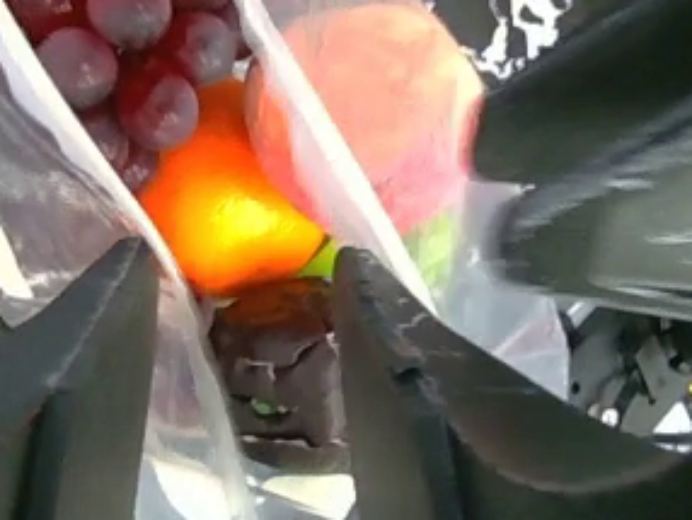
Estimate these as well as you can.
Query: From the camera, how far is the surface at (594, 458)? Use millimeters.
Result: I'd estimate 74 mm.
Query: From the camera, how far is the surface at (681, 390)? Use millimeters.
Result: I'd estimate 508 mm.
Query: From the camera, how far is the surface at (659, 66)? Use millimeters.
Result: I'd estimate 140 mm.
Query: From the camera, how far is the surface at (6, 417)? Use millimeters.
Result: I'd estimate 78 mm.
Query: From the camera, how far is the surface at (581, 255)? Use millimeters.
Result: I'd estimate 121 mm.
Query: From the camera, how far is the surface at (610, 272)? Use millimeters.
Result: I'd estimate 123 mm.
